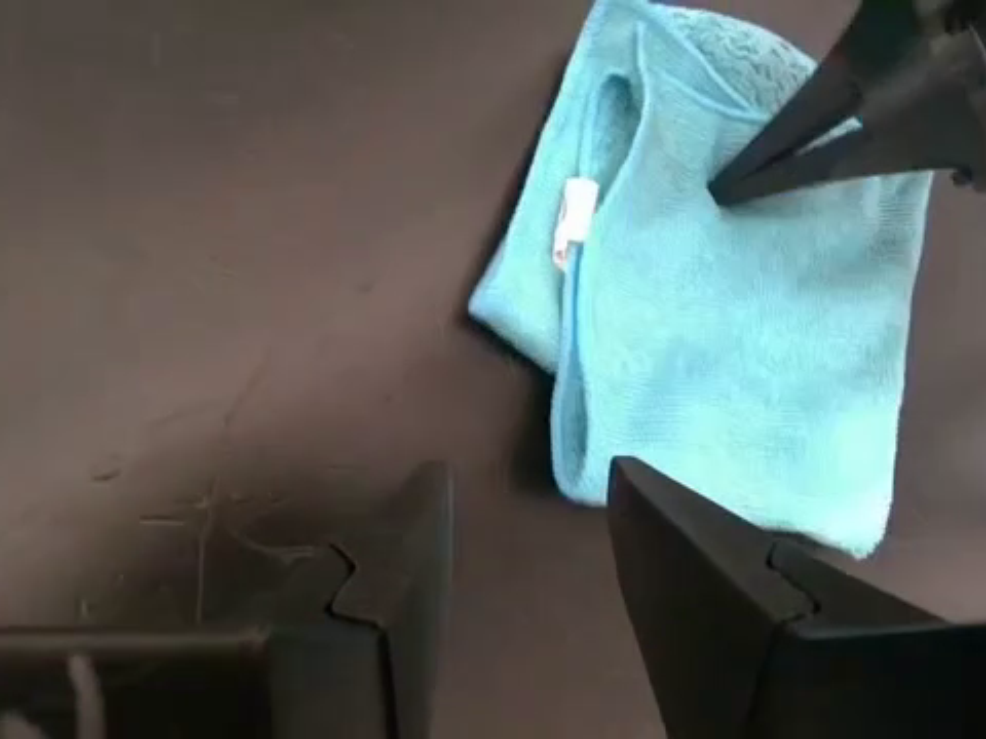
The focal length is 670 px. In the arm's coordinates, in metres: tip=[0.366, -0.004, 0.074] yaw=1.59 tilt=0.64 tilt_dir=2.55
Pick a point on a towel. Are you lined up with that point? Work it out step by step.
Towel: at (738, 352)
Where the gripper would land if lowered straight down: (395, 489)
Offset right in the image ≈ 0.108 m
Offset up in the image ≈ 0.044 m
Image right, in the arm's axes = (cos(yaw), sin(yaw)) = (cos(1.59), sin(1.59)) = (-0.019, 1.000)
Image up, in the arm's axes = (-sin(yaw), cos(yaw)) = (-1.000, -0.019)
Move = offset right * image right + offset up * image up = 0.108 * (-0.019, 1.000) + 0.044 * (-1.000, -0.019) = (-0.046, 0.107) m
New position = tip + move = (0.366, -0.004) + (-0.046, 0.107) = (0.320, 0.103) m
Length of the move = sqrt((-0.046)^2 + 0.107^2) = 0.116 m
Lined up (within 0.02 m)? 0.116 >= 0.02, so no
